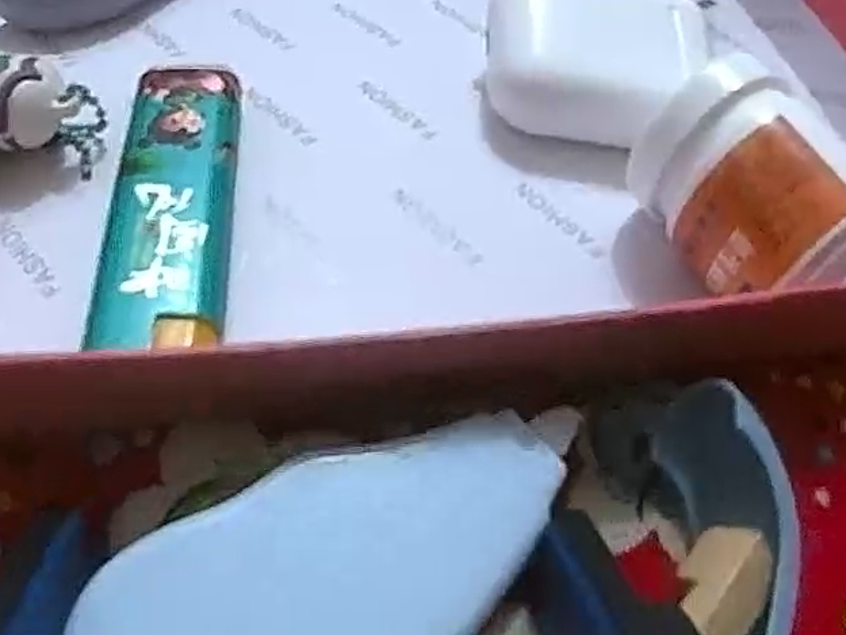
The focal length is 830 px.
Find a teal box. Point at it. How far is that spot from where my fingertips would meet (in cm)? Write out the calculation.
Where the fingertips would meet: pixel (304, 525), depth ≈ 13.1 cm
Teal box: pixel (171, 222), depth ≈ 14.7 cm
Forward = object depth - fingertip depth = 14.7 - 13.1 = 1.6 cm
Right of the fingertips ≈ -2.4 cm
Down from the fingertips ≈ -5.0 cm
Distance = √(forward² + right² + down²) = √(1.6² + (-2.4)² + (-5.0)²) = 5.8 cm
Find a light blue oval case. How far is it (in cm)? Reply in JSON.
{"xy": [275, 626], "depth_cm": 9.9}
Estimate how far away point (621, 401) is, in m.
0.140
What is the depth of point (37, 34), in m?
0.200
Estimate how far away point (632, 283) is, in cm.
15.7
